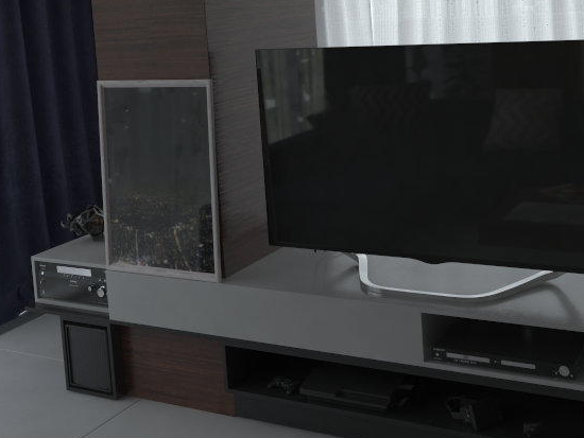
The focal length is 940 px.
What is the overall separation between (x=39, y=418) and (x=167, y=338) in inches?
21.3

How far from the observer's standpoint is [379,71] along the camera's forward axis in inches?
119

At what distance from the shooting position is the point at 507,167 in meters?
2.89

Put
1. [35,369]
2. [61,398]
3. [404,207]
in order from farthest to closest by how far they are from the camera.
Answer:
1. [35,369]
2. [61,398]
3. [404,207]

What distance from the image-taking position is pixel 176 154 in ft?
10.8

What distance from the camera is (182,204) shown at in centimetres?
332

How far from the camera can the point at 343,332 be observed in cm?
309

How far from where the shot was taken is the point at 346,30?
4551 millimetres

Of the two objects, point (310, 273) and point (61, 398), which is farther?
point (61, 398)

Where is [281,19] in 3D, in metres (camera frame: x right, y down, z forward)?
(-0.04, -0.77, 3.56)

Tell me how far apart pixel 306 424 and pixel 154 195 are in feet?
3.09

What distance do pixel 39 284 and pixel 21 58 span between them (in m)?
1.33

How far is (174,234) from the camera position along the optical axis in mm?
3361

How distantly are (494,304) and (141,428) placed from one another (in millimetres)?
1333

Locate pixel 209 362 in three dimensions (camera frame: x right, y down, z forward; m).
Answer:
(-0.29, 0.50, 3.46)

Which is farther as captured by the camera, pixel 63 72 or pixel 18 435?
pixel 63 72

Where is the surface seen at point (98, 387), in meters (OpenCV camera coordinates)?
(-0.73, 0.63, 3.70)

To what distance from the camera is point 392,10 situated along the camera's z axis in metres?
4.41

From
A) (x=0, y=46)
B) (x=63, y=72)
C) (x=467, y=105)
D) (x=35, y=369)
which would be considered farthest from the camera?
(x=63, y=72)

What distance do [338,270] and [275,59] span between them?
2.52 ft

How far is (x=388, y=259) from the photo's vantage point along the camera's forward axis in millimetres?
3429

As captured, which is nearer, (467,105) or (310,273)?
(467,105)

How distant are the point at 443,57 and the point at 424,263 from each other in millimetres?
796
